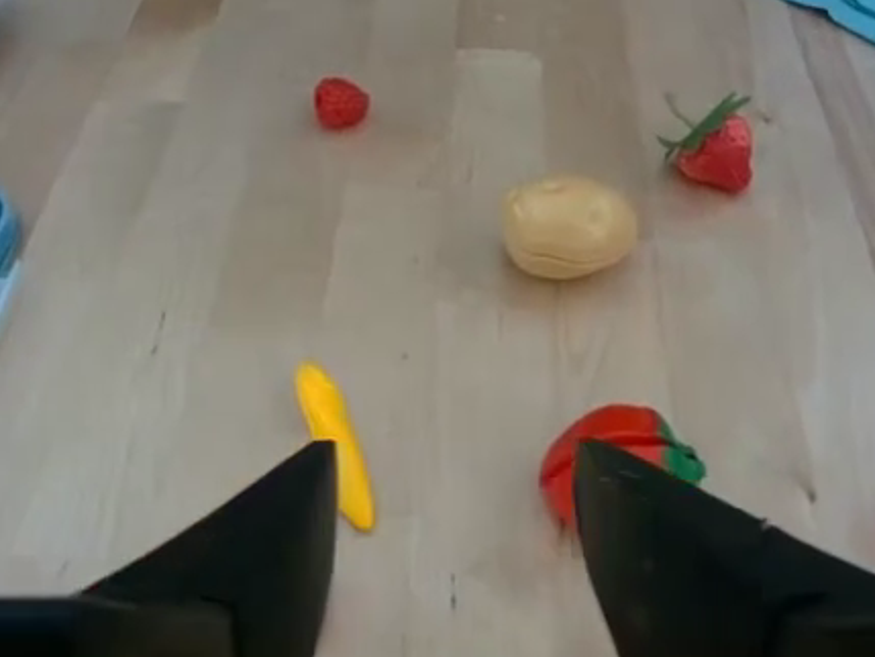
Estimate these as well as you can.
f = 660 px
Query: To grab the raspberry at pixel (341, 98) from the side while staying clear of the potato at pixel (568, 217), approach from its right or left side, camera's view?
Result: Left.
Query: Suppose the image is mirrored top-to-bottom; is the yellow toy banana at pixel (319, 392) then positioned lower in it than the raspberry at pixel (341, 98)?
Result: No.
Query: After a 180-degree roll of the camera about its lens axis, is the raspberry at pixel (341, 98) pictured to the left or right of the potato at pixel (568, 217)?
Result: Right.
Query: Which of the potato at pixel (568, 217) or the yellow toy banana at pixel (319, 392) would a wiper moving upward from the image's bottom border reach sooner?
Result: The yellow toy banana.
